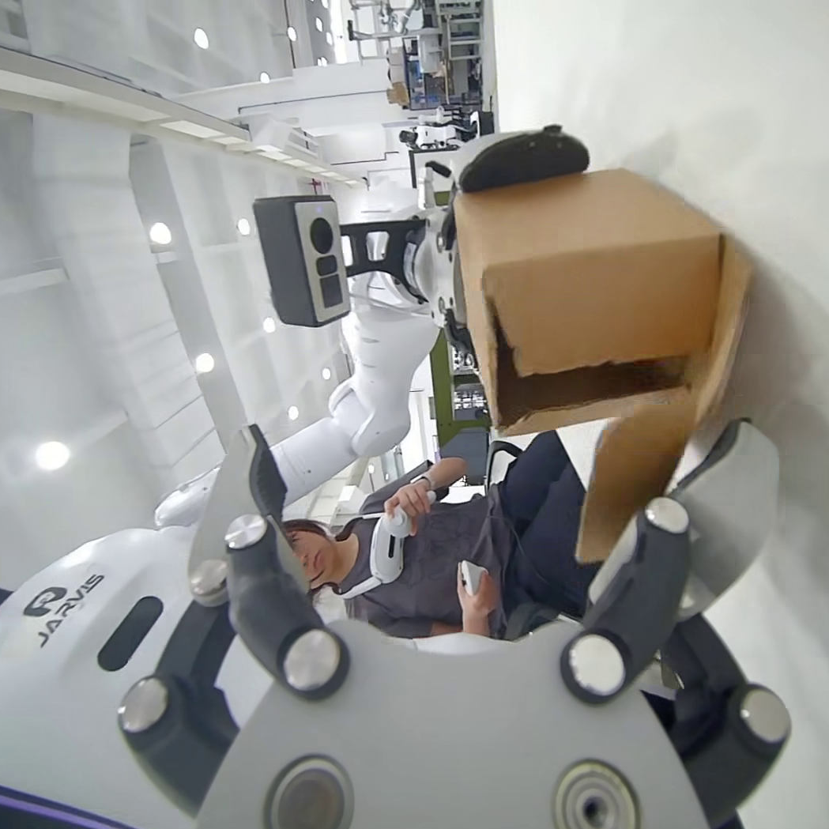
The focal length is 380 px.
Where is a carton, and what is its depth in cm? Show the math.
Position in the image: (606, 296)
Endpoints: (484, 385), (737, 341)
Apparent span = sqrt((737 - 484)^2 + (385 - 341)^2) = 257 px
Real span ≈ 8.3 cm
Depth = focal length * real span / apparent span = 380 * 8.3 / 257 = 12.3 cm
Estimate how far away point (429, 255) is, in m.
0.274
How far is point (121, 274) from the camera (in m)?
4.122
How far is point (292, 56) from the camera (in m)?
5.263
